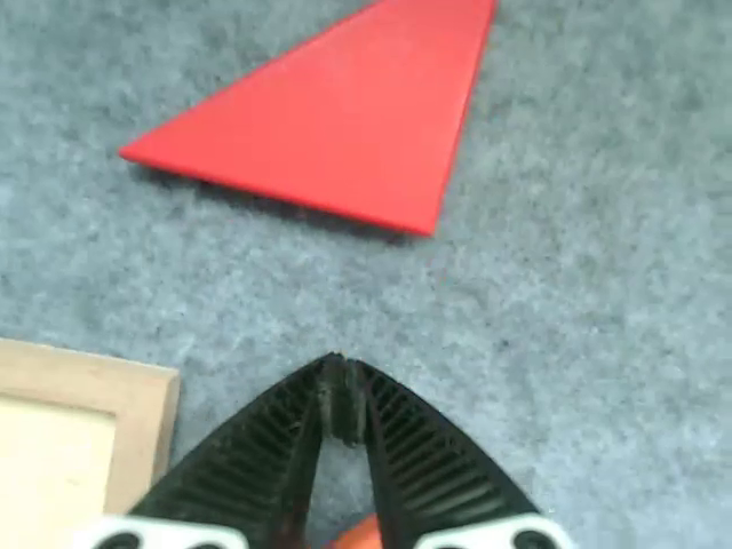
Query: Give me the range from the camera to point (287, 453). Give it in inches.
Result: approximately 3.6in
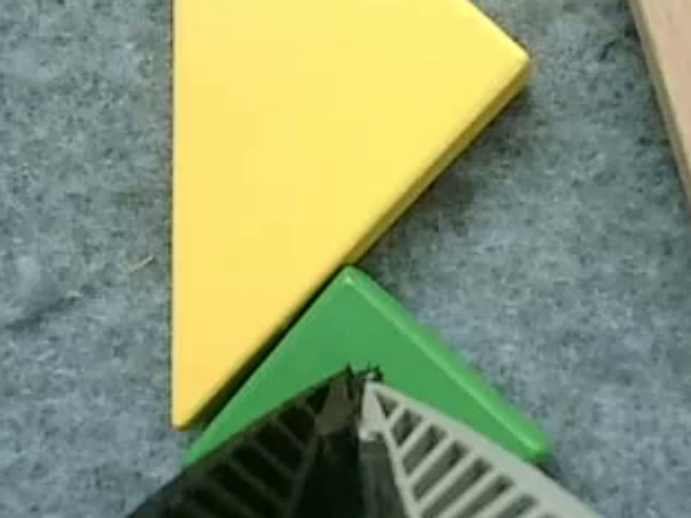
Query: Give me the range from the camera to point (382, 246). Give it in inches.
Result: approximately 5.6in
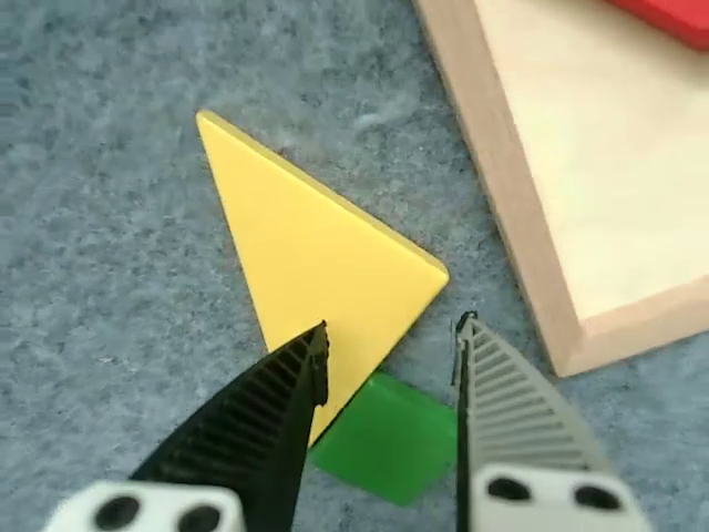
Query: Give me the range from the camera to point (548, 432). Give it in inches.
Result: approximately 3.4in
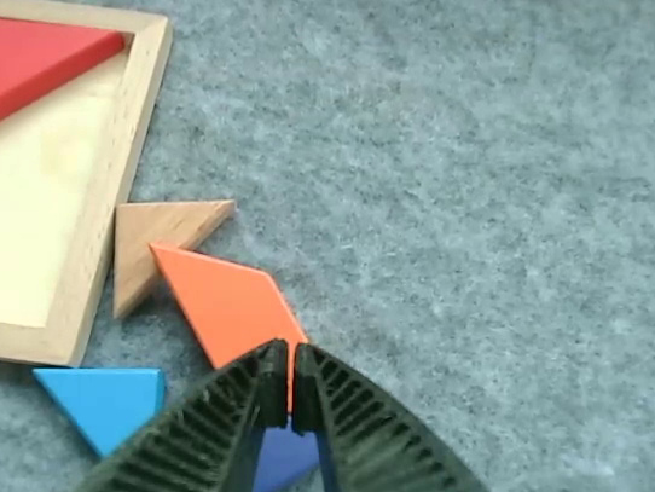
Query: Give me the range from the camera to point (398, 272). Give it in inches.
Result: approximately 6.7in
